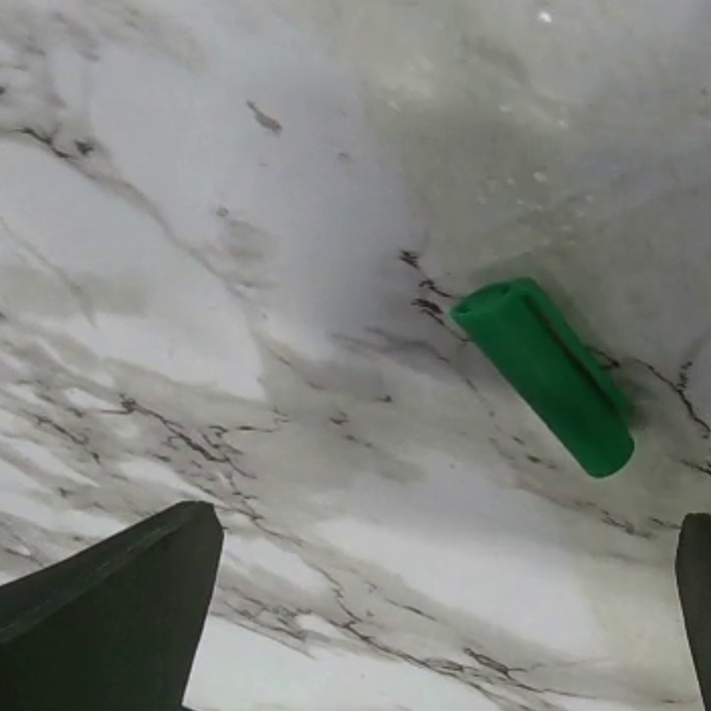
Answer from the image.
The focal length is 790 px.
> For my lab report, what is the width of the green marker cap located at (510, 320) in mm?
14 millimetres.
> What length does the green marker cap located at (510, 320) have in mm?
41 millimetres.
> Camera distance of the green marker cap located at (510, 320) in mm?
133 millimetres.
